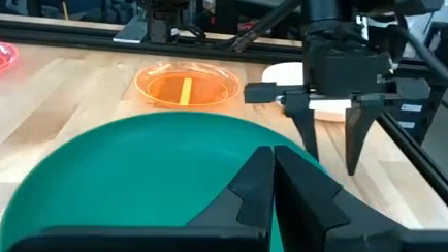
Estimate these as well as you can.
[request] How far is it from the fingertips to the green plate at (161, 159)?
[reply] about 24.3 cm
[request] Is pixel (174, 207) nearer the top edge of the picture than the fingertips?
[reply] nope
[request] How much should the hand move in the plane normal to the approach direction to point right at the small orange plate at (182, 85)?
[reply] left by 10.1 cm, then down by 10.1 cm
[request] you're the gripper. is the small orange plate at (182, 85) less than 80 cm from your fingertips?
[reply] yep
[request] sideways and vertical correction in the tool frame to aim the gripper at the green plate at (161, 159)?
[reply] left by 8.8 cm, then down by 11.4 cm
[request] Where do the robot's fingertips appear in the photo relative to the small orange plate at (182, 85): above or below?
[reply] below
